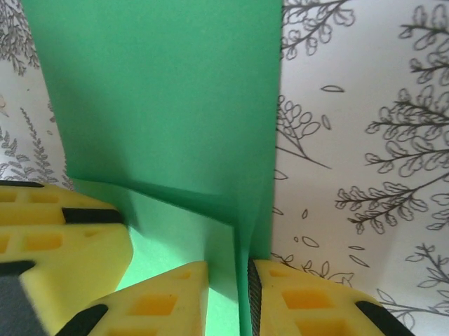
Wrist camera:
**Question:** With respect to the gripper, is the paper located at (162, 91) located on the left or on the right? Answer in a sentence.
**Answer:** The paper located at (162, 91) lies to the gripper's left.

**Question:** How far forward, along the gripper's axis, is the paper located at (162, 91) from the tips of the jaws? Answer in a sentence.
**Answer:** The forward distance from the fingertips along the approach axis to the paper located at (162, 91) is 1.7 centimetres.

